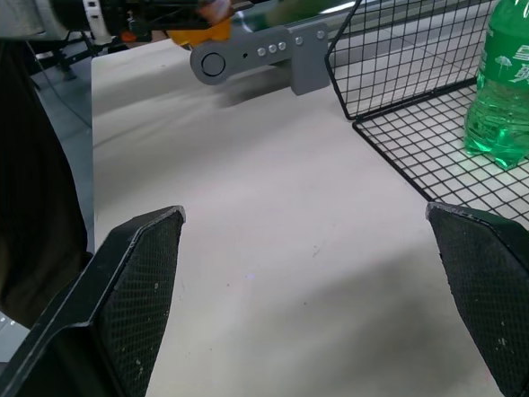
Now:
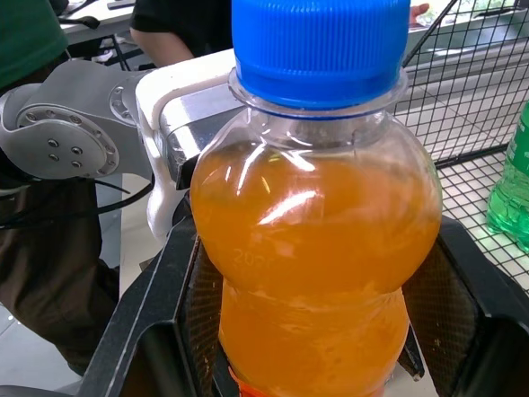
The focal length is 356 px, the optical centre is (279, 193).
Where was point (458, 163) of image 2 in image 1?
[434, 96]
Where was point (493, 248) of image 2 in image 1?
[473, 168]
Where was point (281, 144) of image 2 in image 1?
out of view
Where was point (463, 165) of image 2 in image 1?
[439, 98]
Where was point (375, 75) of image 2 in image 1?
out of view
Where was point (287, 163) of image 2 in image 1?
out of view
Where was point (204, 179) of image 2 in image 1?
moved
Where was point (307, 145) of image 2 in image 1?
out of view
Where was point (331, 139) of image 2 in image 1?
out of view
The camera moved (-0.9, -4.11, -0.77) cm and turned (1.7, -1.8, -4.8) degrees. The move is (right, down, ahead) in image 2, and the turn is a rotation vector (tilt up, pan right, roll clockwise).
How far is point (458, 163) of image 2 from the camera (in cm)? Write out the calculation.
Same point in image 1: (434, 96)
Lens distortion: small
Without the rotation = (434, 96) rotated by (-1.7, 1.8, 4.8) degrees = (454, 120)
Parallax in y = 120 - 163 = -43 px
Pixels from centre = 120 - 193 = -73 px
Depth = (focal length * move down - pixels from centre * move ahead) / parallax = (356 * (-4.11) - (-73) * (-0.77)) / (-43) = (-1463.16 - 56.21) / (-43) = -1519.37 / (-43) = 35.3 cm
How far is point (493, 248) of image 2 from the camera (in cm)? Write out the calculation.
Same point in image 1: (473, 168)
Lens distortion: small
Without the rotation = (473, 168) rotated by (-1.7, 1.8, 4.8) degrees = (489, 195)
Parallax in y = 195 - 248 = -53 px
Pixels from centre = 195 - 193 = 2 px
Depth = (focal length * move down - pixels from centre * move ahead) / parallax = (356 * (-4.11) - 2 * (-0.77)) / (-53) = (-1463.16 - (-1.54)) / (-53) = -1461.62 / (-53) = 27.6 cm
